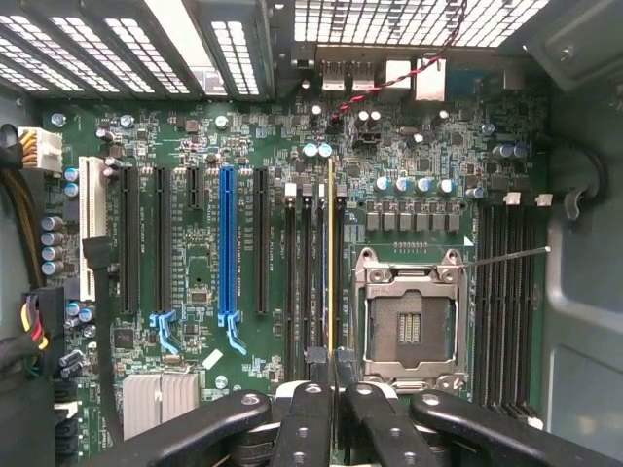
Q: Give the depth of point [305, 19] relative to the camera. (Unit: mm) Roughly is fine. Answer in JSON.
A: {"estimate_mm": 185}
Q: Can you tell if point [372, 79] is more than 100 millimeters away from the camera? Answer in JSON.
A: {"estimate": true}
Q: Depth estimate for point [61, 267], please. (Unit: mm) Roughly is fine. Answer in JSON.
A: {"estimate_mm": 239}
Q: How far is point [597, 326] from where the picture was taken in mm? Roughly is fine. Answer in JSON.
A: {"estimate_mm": 215}
Q: Guess how far point [550, 183] is from the lens. (Unit: mm) Roughly is fine. Answer in JSON.
A: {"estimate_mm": 255}
Q: What's the depth of point [84, 205] in this frame in mm? Roughly is fine. Answer in JSON.
A: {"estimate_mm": 226}
Q: So is point [286, 323] further from the camera than 140 millimeters, would you say? Answer in JSON.
A: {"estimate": true}
Q: Please compute the straight-line distance between point [305, 19] and point [550, 183]. (Unit: mm) Roughly is fine. Answer in JSON.
A: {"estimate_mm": 191}
